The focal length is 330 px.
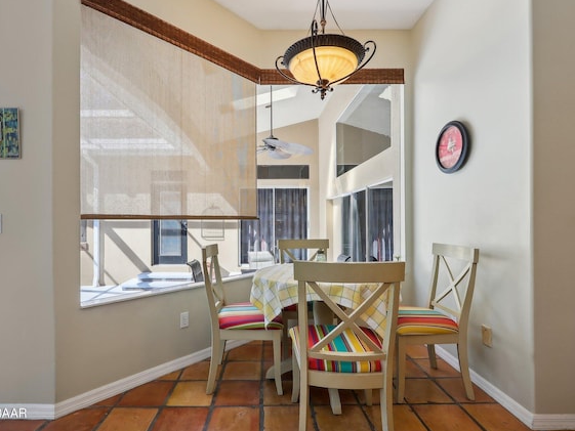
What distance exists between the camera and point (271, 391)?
2.23 meters

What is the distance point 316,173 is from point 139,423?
4.28 m

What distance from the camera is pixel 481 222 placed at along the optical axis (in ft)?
7.75

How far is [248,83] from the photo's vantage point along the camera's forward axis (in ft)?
10.4

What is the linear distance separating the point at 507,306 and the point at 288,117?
10.3ft

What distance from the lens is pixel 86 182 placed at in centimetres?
210

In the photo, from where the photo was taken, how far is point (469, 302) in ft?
7.18

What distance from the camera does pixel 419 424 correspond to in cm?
193

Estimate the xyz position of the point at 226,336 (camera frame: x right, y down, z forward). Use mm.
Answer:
(-413, 805, 2204)

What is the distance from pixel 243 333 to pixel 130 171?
4.55ft

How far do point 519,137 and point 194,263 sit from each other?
2.47 metres

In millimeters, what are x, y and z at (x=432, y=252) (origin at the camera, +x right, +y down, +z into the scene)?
(1227, 314, 2909)

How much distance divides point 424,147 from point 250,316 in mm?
2170

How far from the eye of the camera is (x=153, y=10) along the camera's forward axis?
7.99ft

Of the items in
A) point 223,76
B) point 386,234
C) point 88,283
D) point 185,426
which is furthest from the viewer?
point 386,234

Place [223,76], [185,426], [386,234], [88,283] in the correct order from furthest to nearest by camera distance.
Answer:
[386,234], [223,76], [88,283], [185,426]

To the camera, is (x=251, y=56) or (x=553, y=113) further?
(x=251, y=56)

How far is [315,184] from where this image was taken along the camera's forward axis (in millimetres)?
5523

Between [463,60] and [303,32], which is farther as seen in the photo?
[303,32]

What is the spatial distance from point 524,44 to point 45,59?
9.09ft

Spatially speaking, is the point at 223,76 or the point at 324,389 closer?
the point at 324,389

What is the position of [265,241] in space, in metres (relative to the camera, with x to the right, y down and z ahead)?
(-0.27, 0.31, 4.06)

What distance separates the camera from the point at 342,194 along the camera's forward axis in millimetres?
5124
